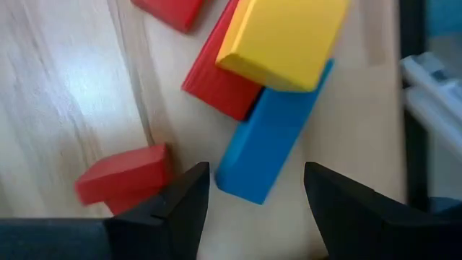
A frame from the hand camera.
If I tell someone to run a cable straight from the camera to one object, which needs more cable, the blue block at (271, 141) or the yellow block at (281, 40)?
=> the blue block
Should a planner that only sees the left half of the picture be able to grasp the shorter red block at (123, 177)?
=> yes
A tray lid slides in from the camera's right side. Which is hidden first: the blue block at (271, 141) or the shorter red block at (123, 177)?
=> the blue block
